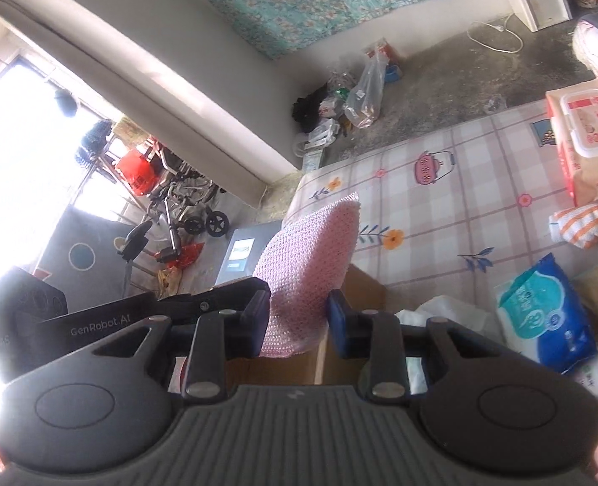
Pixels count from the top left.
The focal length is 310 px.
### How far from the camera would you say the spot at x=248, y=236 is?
approximately 101.4 centimetres

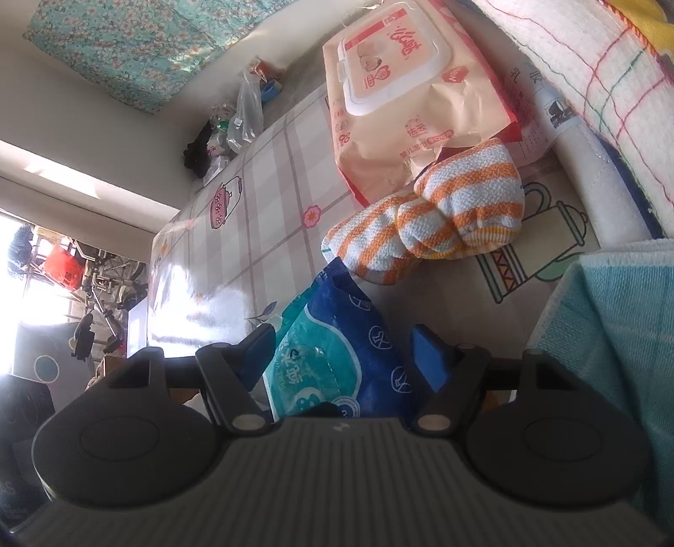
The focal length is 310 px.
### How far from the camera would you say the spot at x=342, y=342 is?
approximately 12.0 centimetres

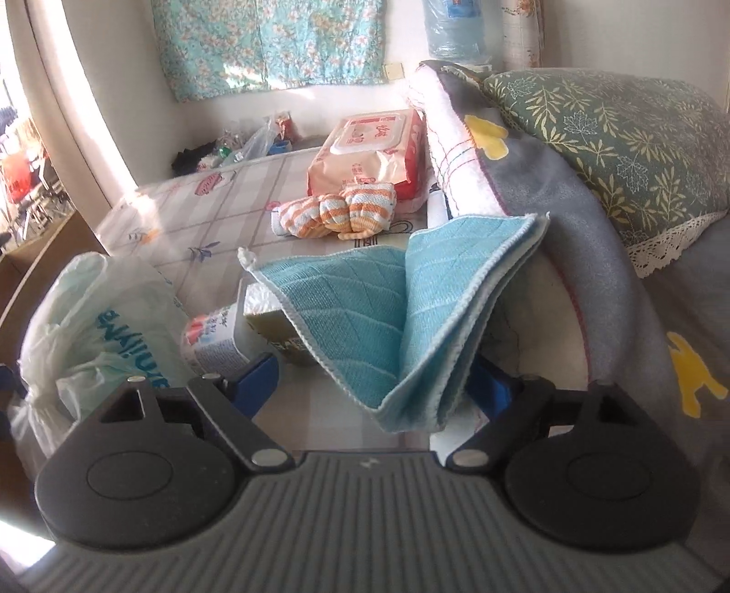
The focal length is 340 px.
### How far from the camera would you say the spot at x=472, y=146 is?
approximately 25.6 centimetres

